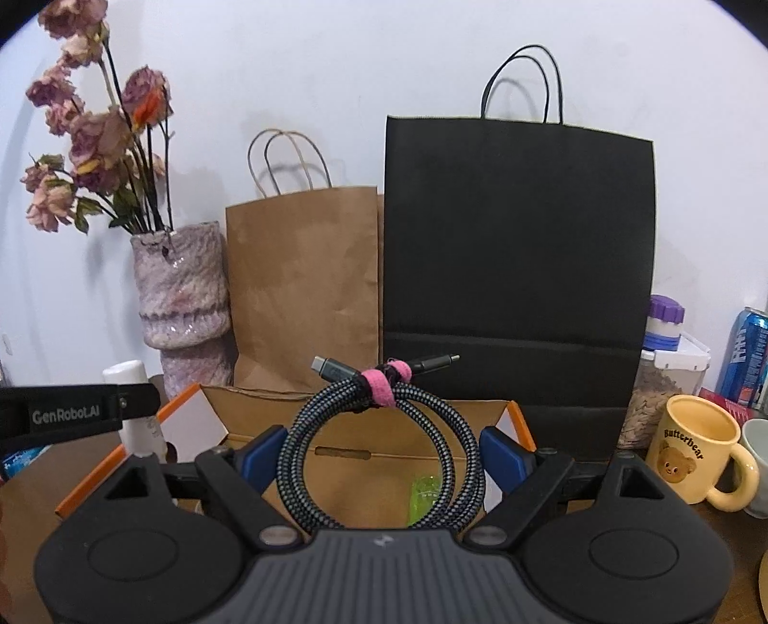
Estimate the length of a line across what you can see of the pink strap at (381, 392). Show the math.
Actual span: about 1.8 cm
Edge pixels: (370, 369), (388, 406)
Apparent span = sqrt((388 - 370)^2 + (406 - 369)^2) = 41 px
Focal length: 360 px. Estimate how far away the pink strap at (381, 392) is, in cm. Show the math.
Depth = focal length * actual span / apparent span = 360 * 1.8 / 41 = 15.8 cm
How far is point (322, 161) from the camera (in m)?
0.391
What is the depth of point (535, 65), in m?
0.294
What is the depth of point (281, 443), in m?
0.129
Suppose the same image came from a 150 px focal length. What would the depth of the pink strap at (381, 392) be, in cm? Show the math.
Depth = focal length * actual span / apparent span = 150 * 1.8 / 41 = 6.6 cm
